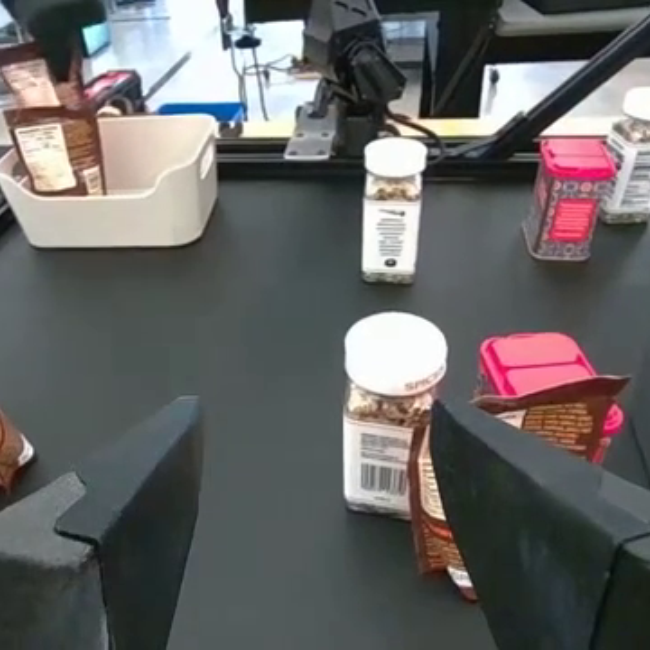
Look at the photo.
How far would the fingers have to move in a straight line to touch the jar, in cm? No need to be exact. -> ~16 centimetres
